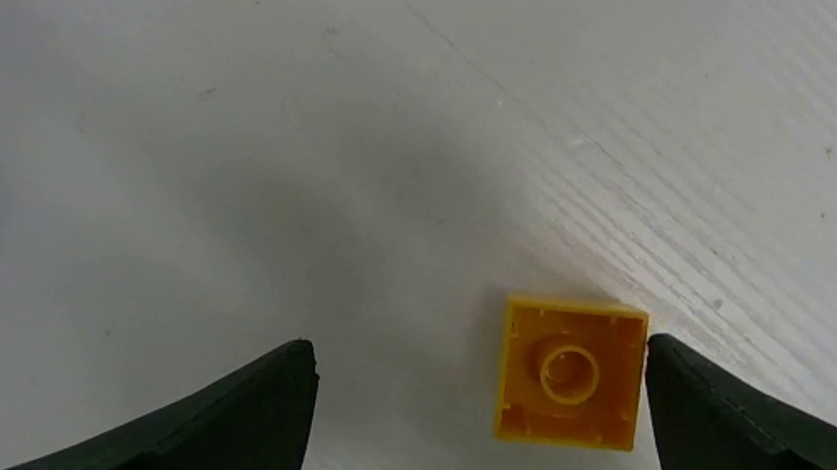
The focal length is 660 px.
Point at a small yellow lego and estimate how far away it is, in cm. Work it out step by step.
Position in the image: (572, 362)
Opposite edges: (564, 443), (578, 302)
Apparent span = √((578 − 564)² + (443 − 302)²) = 142 px
Actual span ≈ 3.3 cm
Distance from the camera = focal length × actual span / apparent span = 660 × 3.3 / 142 = 15.3 cm
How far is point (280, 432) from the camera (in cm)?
12.4
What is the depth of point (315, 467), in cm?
16.9
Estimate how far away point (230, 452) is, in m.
0.102
